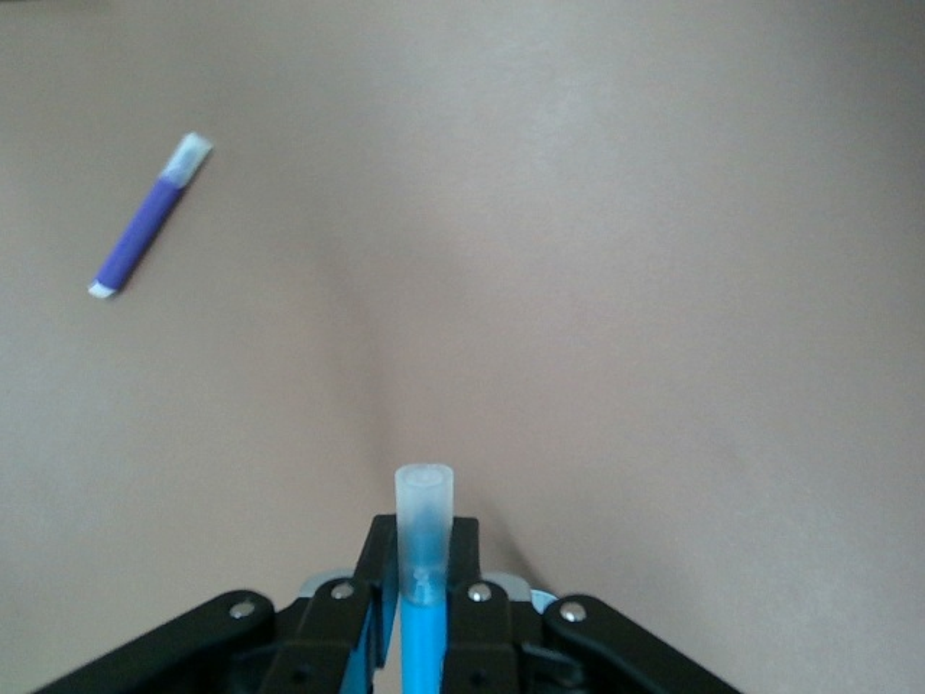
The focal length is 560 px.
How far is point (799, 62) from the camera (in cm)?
31.0
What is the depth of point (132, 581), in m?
0.406
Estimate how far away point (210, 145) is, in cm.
38.6
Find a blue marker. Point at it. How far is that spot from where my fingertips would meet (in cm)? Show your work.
Where the fingertips would meet: pixel (429, 553), depth ≈ 16.4 cm
Blue marker: pixel (194, 148), depth ≈ 38.2 cm
Ahead = object depth - fingertip depth = 38.2 - 16.4 = 21.8 cm
Right of the fingertips ≈ -17.6 cm
Down from the fingertips ≈ -19.8 cm
Distance = √(ahead² + right² + down²) = √(21.8² + (-17.6)² + (-19.8)²) = 34.3 cm
